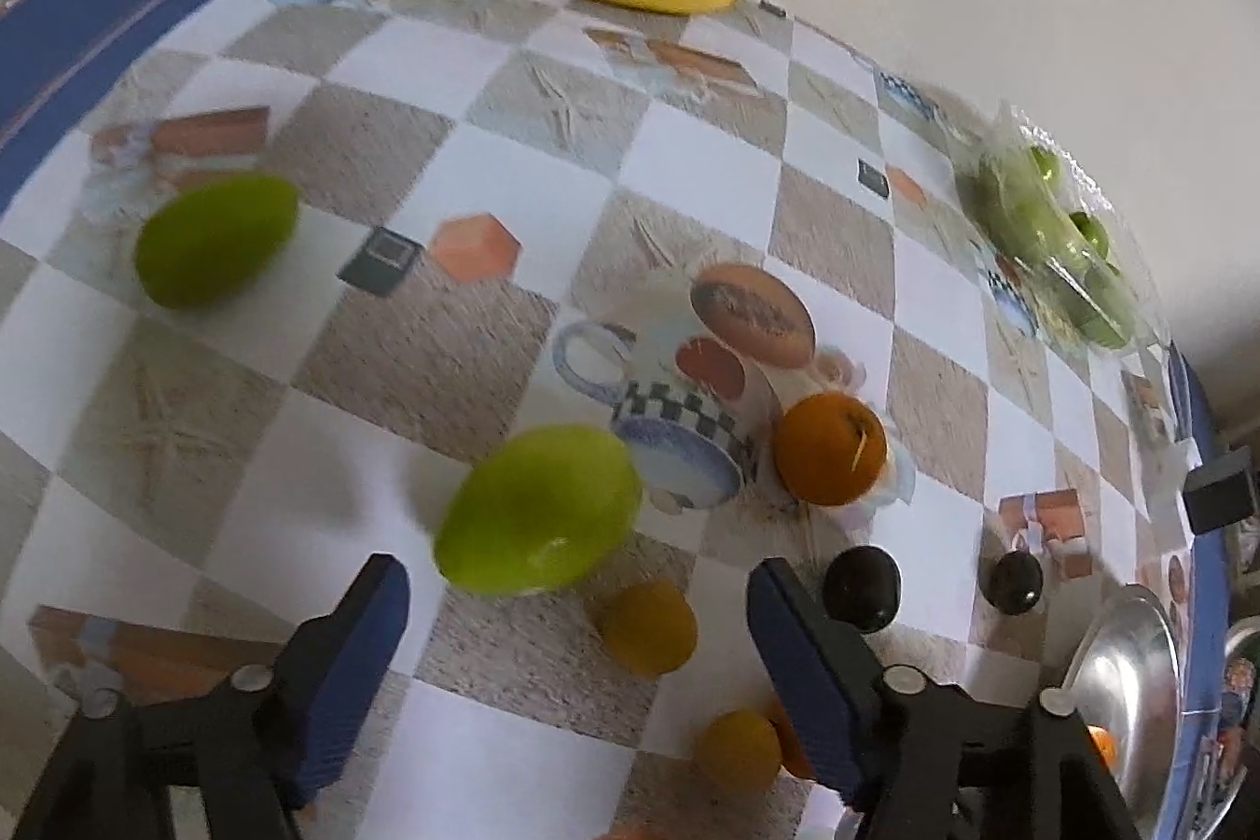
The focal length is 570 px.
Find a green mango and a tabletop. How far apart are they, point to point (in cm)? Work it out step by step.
Green mango: pixel (537, 509), depth ≈ 12.8 cm
Tabletop: pixel (470, 173), depth ≈ 19.8 cm
Offset in the image plane ≈ 11.4 cm
Depth offset = 19.8 - 12.8 = 7.0 cm
Distance = sqrt(offset in the image plane^2 + depth offset^2) = sqrt(11.4^2 + 7.0^2) = 13.4 cm
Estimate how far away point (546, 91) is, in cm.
22.3
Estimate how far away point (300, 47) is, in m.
0.21
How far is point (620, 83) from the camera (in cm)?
23.6
